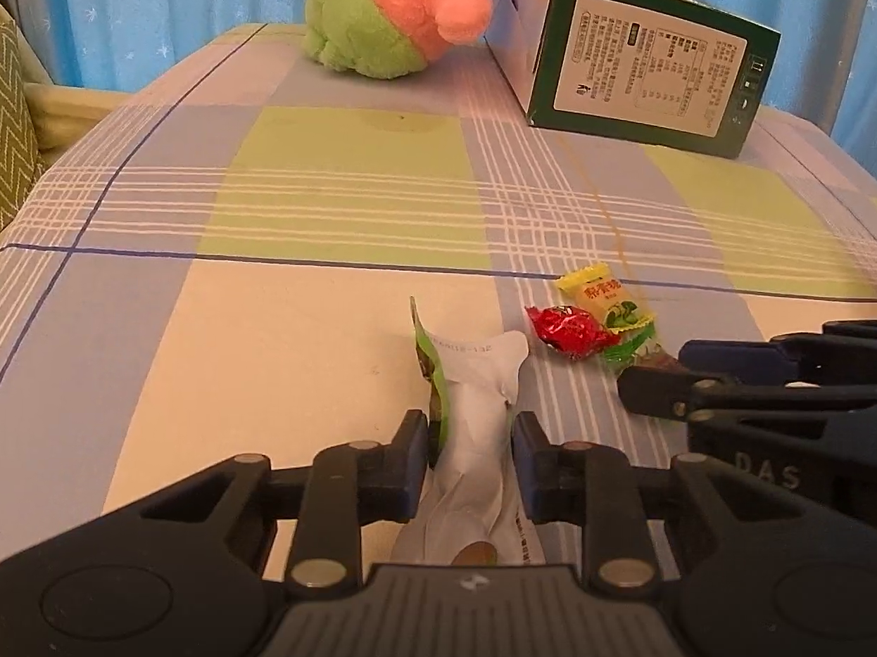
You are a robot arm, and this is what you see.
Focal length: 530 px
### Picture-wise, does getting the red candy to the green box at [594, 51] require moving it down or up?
Up

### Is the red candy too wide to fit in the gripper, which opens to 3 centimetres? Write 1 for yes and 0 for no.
0

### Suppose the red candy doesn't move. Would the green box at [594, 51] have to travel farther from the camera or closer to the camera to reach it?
Closer

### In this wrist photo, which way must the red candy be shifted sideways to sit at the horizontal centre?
Left

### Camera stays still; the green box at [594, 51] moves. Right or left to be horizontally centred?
Left

